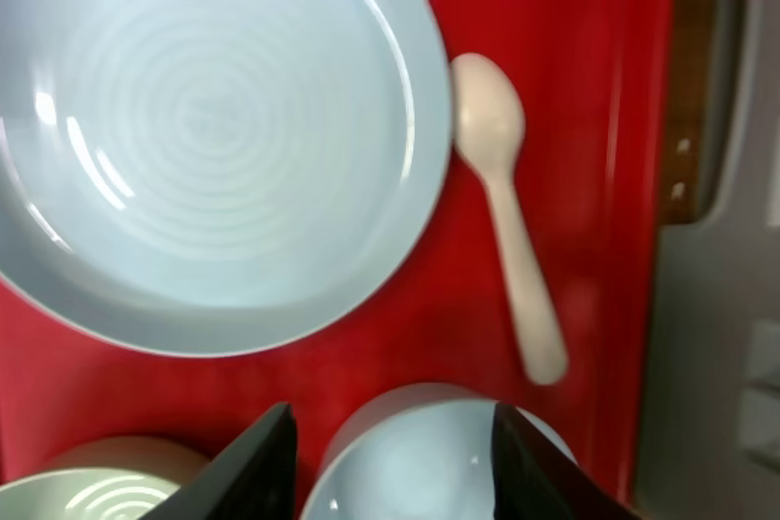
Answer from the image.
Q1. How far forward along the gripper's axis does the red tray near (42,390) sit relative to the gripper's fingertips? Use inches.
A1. 3.0 in

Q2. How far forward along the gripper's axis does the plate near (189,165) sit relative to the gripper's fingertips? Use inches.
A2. 4.5 in

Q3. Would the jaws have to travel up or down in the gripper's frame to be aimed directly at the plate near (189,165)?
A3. up

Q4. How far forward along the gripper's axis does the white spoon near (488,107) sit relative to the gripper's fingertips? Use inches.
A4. 5.4 in

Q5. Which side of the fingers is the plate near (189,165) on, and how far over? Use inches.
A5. 3.2 in left

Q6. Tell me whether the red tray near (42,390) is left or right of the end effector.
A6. left

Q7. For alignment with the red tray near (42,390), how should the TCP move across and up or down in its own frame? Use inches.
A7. 5.7 in left / 2.3 in down

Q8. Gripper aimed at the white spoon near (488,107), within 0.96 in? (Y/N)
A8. N

